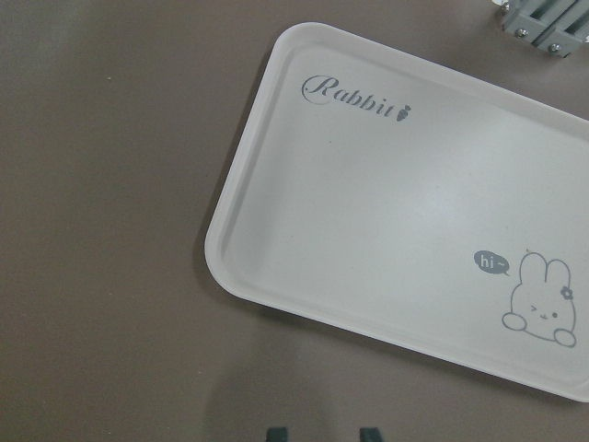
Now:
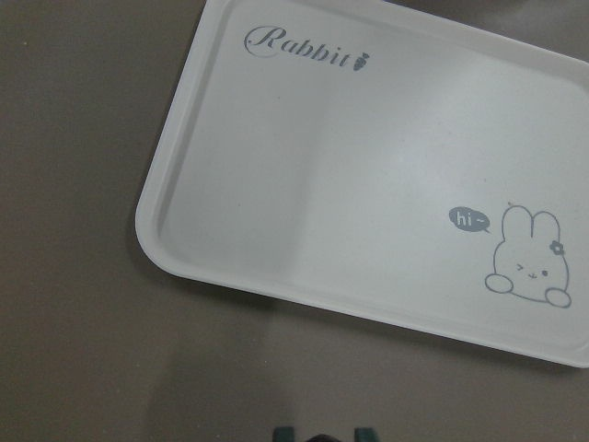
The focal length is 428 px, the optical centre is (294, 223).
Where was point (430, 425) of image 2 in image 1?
out of view
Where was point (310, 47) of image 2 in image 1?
[359, 97]
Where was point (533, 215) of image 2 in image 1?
[547, 262]
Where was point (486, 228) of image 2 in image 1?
[506, 271]
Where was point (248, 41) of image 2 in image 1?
[305, 89]
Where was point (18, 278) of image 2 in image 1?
[100, 289]
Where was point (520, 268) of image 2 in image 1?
[533, 309]
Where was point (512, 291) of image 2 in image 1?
[525, 329]
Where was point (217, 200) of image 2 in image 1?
[273, 230]
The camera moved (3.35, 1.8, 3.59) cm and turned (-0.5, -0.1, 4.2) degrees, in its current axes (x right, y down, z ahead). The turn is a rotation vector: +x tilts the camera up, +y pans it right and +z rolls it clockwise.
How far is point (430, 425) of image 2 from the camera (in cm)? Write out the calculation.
Same point in image 1: out of view, so can't triangulate
Depth ≈ 24.7 cm
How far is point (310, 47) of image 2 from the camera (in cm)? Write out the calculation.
Same point in image 1: (359, 97)
Lens distortion: small
With the camera's turn undone = (359, 97) rotated by (0.5, 0.1, -4.2) degrees = (350, 88)
Disparity in y = 88 − 47 = 41 px
Pixels from centre = 88 − 223 = -135 px
Depth = (focal length × move down − pixels from centre × move ahead) ÷ disparity = (428 × 1.8 − (-135) × 3.59) ÷ 41 = (770.4 − (-484.65)) ÷ 41 = 1255.05 ÷ 41 = 30.6 cm
